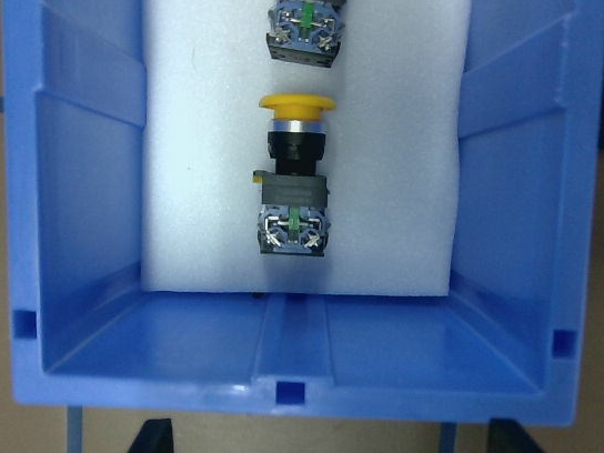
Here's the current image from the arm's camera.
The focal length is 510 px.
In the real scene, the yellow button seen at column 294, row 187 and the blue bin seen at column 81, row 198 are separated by 0.096 m, point to point.
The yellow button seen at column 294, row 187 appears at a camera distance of 0.251 m.
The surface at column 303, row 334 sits 0.229 m from the camera.
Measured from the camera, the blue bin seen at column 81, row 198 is 0.211 m away.
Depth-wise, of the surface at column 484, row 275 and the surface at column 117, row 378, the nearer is the surface at column 117, row 378.
